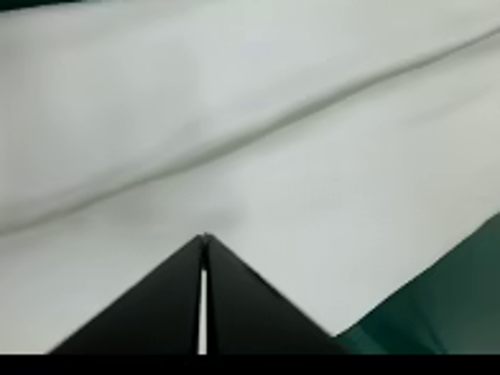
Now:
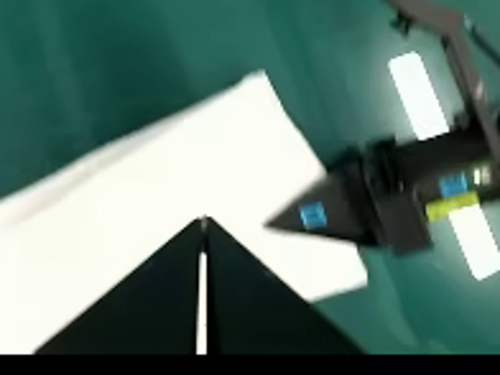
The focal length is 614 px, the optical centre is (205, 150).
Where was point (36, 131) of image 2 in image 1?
out of view
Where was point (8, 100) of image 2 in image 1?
out of view
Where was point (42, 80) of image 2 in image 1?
out of view
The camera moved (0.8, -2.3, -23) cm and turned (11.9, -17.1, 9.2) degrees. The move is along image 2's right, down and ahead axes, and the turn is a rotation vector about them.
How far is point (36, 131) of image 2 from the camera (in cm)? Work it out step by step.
Match in image 1: out of view, so can't triangulate
Depth ≈ 47.5 cm
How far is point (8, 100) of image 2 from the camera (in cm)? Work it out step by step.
Match in image 1: out of view, so can't triangulate
Depth ≈ 47.4 cm
